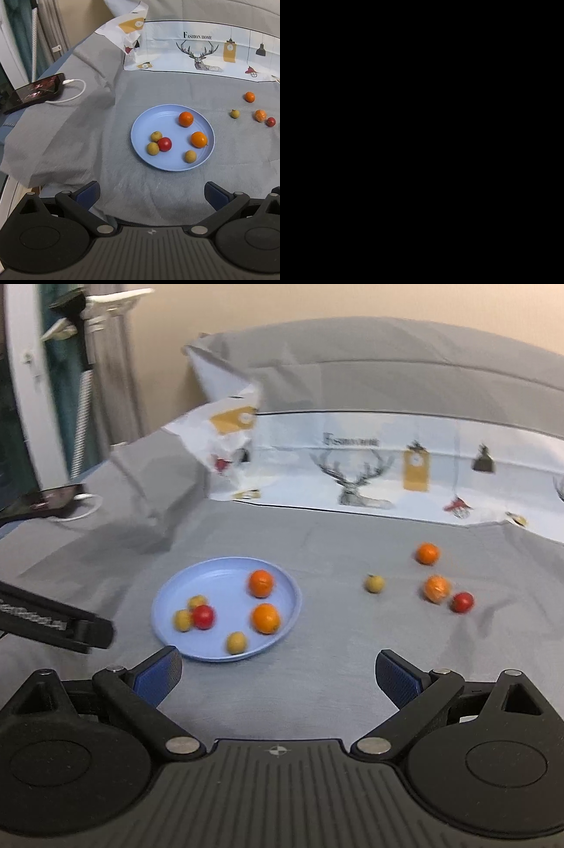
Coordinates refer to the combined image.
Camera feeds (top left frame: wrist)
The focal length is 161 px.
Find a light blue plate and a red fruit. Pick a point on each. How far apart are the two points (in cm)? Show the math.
Light blue plate: at (140, 127), depth ~ 39.5 cm
Red fruit: at (271, 121), depth ~ 39.4 cm
Gap across the image ~ 39.5 cm
Depth gap = 39.5 - 39.4 = 0.1 cm
Straight-line distance = sqrt(gap across the image**2 + depth gap**2) = sqrt(39.5**2 + 0.1**2) = 39.5 cm
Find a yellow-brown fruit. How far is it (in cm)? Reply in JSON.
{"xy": [235, 113], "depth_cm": 42.0}
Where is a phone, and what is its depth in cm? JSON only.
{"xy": [37, 90], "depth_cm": 25.5}
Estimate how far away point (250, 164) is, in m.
0.34
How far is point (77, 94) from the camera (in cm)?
28.4
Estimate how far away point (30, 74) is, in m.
0.67
